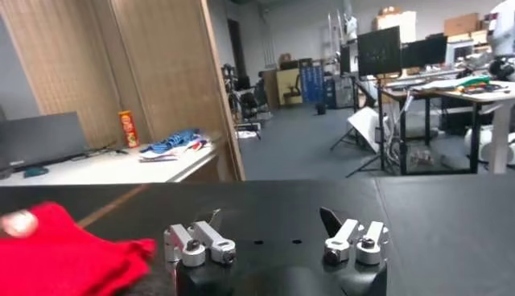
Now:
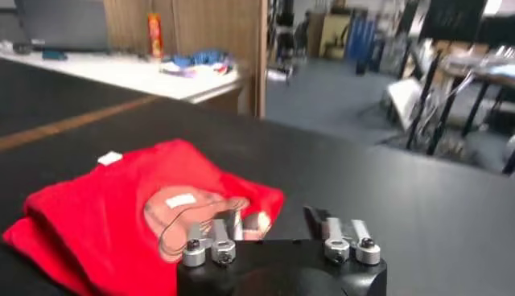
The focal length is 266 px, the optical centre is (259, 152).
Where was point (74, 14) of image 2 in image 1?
[50, 129]
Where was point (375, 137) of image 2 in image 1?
[351, 166]
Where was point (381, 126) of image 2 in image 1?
[354, 155]
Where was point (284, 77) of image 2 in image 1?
[254, 133]
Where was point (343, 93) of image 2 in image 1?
[311, 135]
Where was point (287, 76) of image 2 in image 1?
[257, 132]
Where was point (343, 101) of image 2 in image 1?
[313, 142]
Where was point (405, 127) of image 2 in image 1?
[375, 149]
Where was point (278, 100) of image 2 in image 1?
[253, 156]
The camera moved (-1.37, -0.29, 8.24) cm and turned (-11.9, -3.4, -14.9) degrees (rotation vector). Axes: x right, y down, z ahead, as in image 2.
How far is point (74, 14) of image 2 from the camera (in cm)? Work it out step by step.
In image 1: (50, 129)
Lens distortion: small
Without the rotation = (50, 129) rotated by (11.9, 3.4, 14.9) degrees = (83, 21)
Disparity in x = 83 − 74 = 9 px, too small to triangulate
Depth by eye ≈ 128.0 cm
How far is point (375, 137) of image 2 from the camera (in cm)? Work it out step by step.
In image 1: (351, 166)
Lens distortion: small
Without the rotation = (351, 166) rotated by (11.9, 3.4, 14.9) degrees = (369, 137)
Disparity in x = 369 − 375 = -6 px, too small to triangulate
Depth by eye ≈ 208.8 cm
